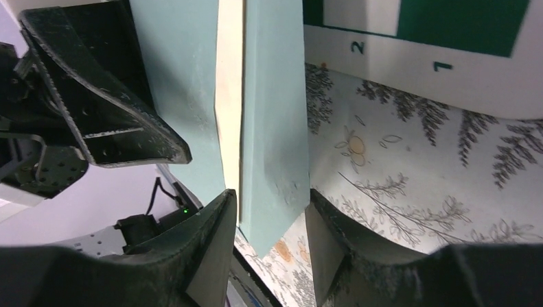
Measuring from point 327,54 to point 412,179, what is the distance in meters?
0.069

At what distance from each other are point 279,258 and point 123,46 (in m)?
0.234

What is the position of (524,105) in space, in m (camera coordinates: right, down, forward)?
(0.073, -0.014, 0.085)

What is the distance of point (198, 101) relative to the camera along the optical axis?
184mm

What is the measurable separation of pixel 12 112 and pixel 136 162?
0.451 ft

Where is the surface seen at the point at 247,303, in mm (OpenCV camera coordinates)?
(-41, 257, 503)

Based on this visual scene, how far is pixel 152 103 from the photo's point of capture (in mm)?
227

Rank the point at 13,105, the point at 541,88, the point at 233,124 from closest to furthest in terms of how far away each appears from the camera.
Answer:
1. the point at 541,88
2. the point at 233,124
3. the point at 13,105

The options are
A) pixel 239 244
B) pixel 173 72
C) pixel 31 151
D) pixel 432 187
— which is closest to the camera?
pixel 432 187

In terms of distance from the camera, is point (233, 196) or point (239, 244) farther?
point (239, 244)

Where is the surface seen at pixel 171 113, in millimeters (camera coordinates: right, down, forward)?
(-72, -29, 215)

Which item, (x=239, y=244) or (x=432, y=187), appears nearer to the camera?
(x=432, y=187)

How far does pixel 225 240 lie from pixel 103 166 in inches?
5.33

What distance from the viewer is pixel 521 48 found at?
81mm

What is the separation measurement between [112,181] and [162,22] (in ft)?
2.356

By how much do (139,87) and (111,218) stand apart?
72.8 centimetres

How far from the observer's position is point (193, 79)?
17.8cm

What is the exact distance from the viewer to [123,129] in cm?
19.1

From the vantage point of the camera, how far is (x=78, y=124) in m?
0.192

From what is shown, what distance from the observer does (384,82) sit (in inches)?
4.72

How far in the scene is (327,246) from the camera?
8.7cm

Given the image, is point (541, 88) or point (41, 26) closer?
point (541, 88)

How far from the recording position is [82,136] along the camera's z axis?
194 mm
